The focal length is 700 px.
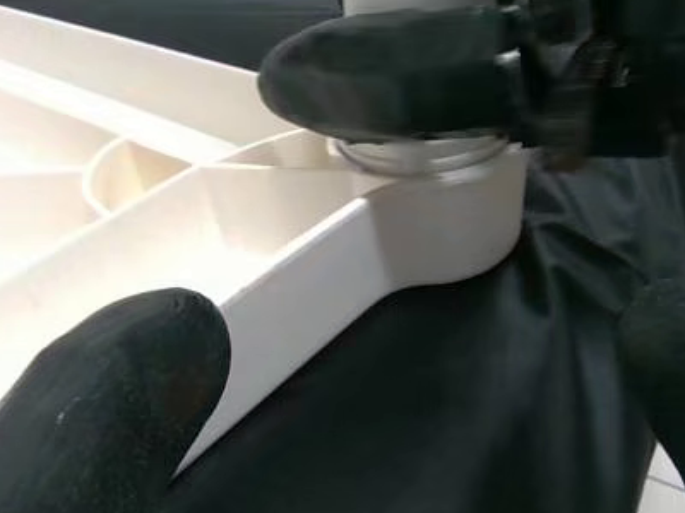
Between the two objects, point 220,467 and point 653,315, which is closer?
point 653,315

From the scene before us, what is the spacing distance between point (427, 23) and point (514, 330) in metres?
0.09

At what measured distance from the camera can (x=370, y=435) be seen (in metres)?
0.15

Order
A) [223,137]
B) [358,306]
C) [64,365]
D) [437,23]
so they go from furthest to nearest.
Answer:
1. [223,137]
2. [358,306]
3. [437,23]
4. [64,365]

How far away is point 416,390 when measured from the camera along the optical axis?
6.58 inches

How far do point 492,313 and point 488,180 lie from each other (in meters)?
0.04

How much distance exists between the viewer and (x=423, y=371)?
0.17m

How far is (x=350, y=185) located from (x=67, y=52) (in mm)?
181

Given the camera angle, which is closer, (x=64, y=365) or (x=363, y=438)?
(x=64, y=365)

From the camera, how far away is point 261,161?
0.19 metres

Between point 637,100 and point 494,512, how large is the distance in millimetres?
91

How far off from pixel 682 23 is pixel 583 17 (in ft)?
0.06

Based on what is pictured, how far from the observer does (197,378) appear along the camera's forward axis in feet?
0.29

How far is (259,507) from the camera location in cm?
13.8

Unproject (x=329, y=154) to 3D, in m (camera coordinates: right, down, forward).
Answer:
(-0.003, -0.028, 0.190)

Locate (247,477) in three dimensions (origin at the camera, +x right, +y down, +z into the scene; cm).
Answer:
(-2.0, 4.6, 14.4)

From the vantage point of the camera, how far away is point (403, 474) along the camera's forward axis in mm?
146

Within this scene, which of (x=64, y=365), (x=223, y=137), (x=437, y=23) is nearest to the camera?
(x=64, y=365)

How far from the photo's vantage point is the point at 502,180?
0.18m

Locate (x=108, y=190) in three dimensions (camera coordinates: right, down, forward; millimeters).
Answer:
(-68, -19, 204)

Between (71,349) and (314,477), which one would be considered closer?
(71,349)

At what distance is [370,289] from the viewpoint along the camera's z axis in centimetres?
18.2

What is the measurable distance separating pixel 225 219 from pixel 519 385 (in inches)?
3.58
